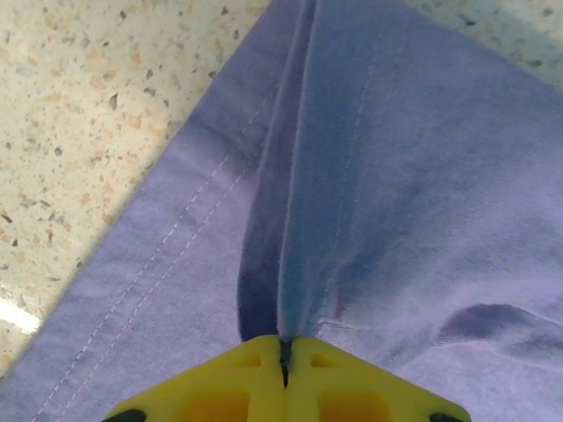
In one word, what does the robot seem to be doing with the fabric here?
Folding

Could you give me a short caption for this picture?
Yellow gripper holding purple fabric

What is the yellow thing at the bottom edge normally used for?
Gripping and holding objects

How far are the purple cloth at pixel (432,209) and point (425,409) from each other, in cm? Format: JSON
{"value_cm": 7.9}

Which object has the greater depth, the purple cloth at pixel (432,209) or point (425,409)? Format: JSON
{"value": "purple cloth at pixel (432,209)"}

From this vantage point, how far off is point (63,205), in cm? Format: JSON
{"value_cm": 13.0}

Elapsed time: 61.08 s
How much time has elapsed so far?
61.08 s

